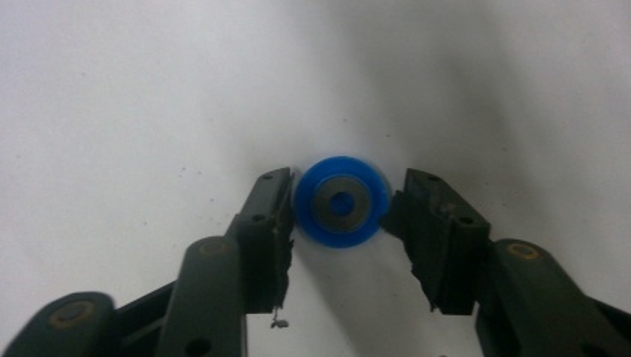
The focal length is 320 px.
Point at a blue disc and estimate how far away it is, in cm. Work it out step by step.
Position in the image: (343, 197)
Endpoints: (320, 242), (361, 161)
Span in the image = sqrt((361 - 320)^2 + (242 - 161)^2) = 91 px
Physical span ≈ 2.9 cm
Distance from the camera = focal length * physical span / span in the image = 320 * 2.9 / 91 = 10.2 cm
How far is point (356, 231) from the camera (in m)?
0.103
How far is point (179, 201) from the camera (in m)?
0.108
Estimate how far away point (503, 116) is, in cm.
10.5
